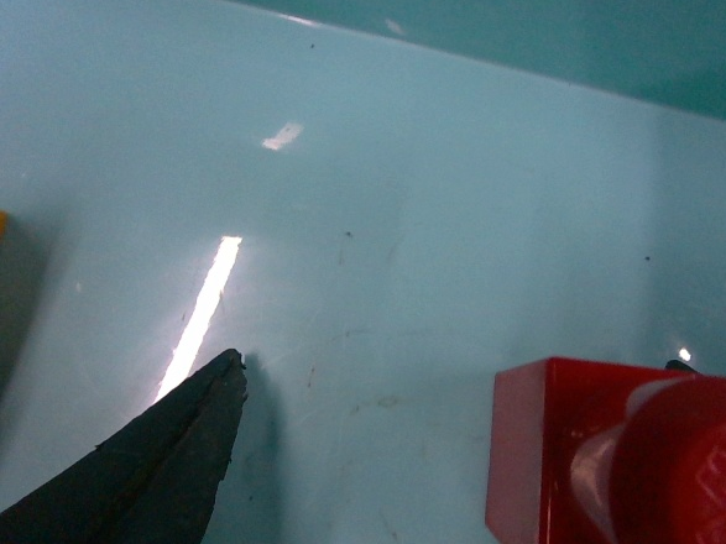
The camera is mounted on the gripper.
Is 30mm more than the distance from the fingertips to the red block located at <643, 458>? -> Nope
